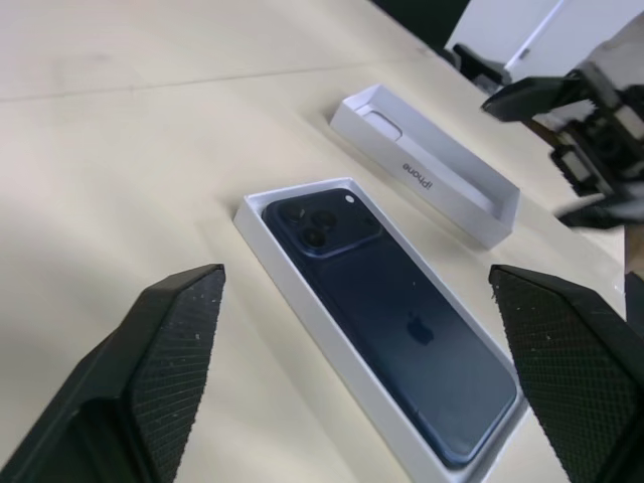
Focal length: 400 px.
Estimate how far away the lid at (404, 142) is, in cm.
34.3
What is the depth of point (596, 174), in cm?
22.8
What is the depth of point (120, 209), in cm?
18.7
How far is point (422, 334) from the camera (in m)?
0.209
